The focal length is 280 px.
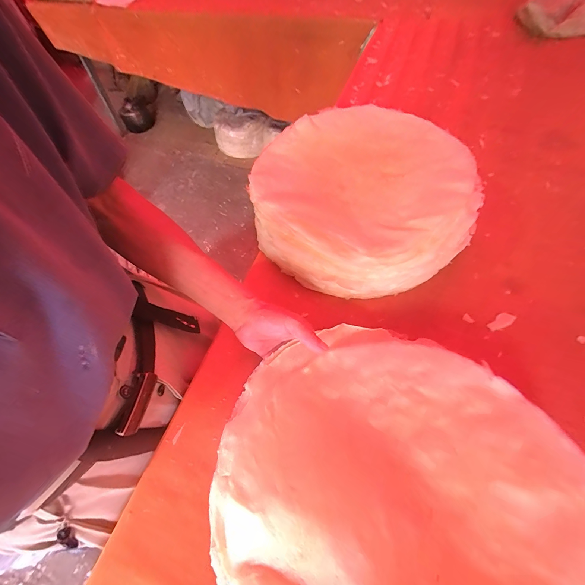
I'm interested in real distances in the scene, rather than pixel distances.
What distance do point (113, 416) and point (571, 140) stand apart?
96.2cm

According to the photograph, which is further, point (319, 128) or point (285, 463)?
point (319, 128)

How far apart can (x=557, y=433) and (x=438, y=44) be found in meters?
0.883

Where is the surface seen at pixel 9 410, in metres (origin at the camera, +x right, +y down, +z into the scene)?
(-0.183, 0.076, 0.180)

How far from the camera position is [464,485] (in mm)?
297

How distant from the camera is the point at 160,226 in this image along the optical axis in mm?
356

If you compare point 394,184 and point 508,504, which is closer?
point 508,504

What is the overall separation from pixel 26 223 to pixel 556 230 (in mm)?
697

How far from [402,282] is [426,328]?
0.077 metres

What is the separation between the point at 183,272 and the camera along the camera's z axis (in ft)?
1.185

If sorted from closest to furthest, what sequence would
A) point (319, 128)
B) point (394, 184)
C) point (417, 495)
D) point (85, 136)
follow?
point (85, 136), point (417, 495), point (394, 184), point (319, 128)

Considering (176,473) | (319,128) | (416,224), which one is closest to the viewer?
(176,473)

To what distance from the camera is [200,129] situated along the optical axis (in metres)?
1.993

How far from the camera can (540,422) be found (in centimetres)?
29.8

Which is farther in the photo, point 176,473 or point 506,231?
point 506,231

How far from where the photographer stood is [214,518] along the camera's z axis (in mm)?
316

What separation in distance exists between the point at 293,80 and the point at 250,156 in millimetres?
559

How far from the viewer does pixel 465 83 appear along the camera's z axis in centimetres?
67.2

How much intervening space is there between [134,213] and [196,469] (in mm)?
329

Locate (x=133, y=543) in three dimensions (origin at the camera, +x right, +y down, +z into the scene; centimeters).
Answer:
(-18.1, 28.5, 31.7)

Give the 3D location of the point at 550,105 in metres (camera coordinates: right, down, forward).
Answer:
(0.652, -0.473, 0.703)

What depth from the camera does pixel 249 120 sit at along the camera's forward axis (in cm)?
155.8

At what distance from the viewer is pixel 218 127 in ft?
5.543
